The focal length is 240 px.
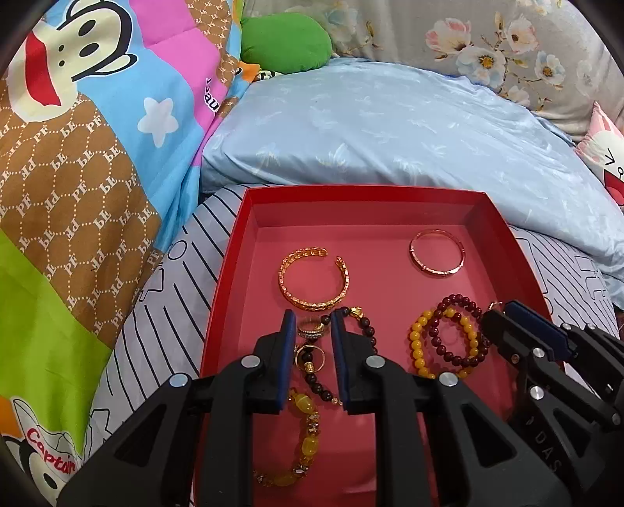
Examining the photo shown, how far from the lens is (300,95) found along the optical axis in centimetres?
40.8

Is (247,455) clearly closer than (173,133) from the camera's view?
Yes

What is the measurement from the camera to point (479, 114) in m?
0.42

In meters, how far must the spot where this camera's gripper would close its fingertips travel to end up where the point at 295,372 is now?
0.05

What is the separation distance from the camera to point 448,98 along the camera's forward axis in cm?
47.0

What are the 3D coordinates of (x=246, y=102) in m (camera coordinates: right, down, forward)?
(-0.130, -0.303, 0.398)

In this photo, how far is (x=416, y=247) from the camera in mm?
214

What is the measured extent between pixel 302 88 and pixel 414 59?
1.955 ft

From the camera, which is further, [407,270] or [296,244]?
[296,244]

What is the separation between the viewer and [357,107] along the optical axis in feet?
1.18

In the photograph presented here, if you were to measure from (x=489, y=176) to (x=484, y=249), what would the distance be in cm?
12.6

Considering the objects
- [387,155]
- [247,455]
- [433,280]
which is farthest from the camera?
[387,155]

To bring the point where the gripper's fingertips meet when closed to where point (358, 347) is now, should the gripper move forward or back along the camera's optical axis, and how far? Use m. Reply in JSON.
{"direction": "back", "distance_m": 0.042}

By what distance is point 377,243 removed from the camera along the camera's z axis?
0.22 m

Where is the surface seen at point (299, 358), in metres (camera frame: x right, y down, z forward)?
(-0.009, 0.073, 0.156)

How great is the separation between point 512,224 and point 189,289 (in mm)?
376

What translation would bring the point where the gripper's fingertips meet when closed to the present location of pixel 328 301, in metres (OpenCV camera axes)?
(0.013, 0.002, 0.054)

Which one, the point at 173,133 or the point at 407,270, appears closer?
the point at 407,270

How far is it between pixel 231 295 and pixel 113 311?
0.13m

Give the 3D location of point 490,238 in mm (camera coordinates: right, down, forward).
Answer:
(177, -16, 189)

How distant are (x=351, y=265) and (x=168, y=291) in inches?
6.68

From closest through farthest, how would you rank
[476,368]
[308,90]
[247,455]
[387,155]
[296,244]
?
[247,455]
[476,368]
[296,244]
[387,155]
[308,90]

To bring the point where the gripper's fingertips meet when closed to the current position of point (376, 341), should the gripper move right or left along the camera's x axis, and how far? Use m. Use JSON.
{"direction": "right", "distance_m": 0.047}

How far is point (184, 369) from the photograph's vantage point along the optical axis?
0.15 m

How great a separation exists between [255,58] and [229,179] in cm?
55.4

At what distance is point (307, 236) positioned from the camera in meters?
0.23

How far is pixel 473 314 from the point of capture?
6.50 inches
